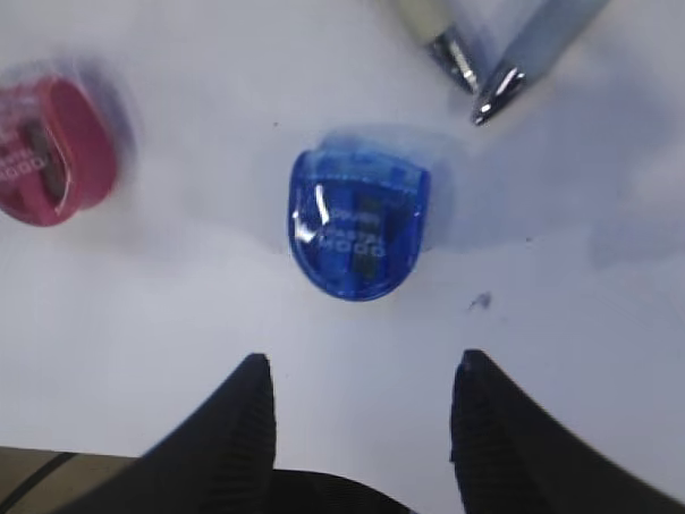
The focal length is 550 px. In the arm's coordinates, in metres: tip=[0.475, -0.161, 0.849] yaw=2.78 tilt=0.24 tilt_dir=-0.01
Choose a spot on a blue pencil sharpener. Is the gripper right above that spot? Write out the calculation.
Blue pencil sharpener: pixel (358, 203)
Spot straight below the gripper: (384, 288)
Error right in the picture ≈ -0.007 m
Error up in the picture ≈ 0.022 m
Picture right, in the arm's axes = (cos(yaw), sin(yaw)) = (cos(2.78), sin(2.78)) = (-0.935, 0.354)
Picture up, in the arm's axes = (-sin(yaw), cos(yaw)) = (-0.354, -0.935)
Move = error right × picture right + error up × picture up = -0.007 × (-0.935, 0.354) + 0.022 × (-0.354, -0.935) = (-0.001, -0.023) m
Target = tip + move = (0.475, -0.161) + (-0.001, -0.023) = (0.474, -0.184) m
Distance to move = √((-0.001)² + (-0.023)²) = 0.023 m
Lined up (within 0.02 m)? 0.023 ≥ 0.02, so no
